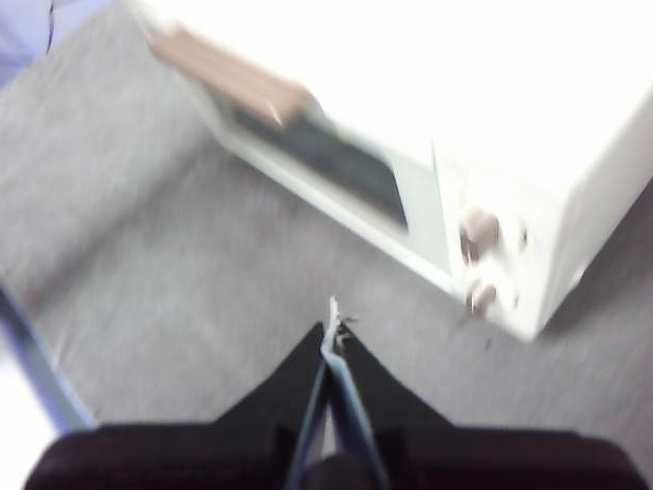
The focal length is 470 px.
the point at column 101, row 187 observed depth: 55.4 cm.
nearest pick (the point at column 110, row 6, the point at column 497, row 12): The point at column 497, row 12.
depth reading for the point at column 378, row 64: 23.5 cm.
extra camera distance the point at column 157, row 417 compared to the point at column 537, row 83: 19.3 cm.
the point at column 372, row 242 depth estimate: 42.5 cm.
